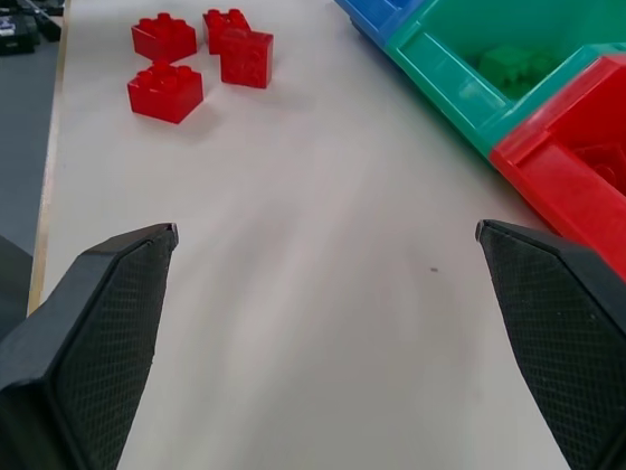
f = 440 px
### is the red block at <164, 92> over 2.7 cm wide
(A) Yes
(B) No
A

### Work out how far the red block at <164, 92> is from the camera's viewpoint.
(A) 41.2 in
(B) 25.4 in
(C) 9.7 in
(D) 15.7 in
C

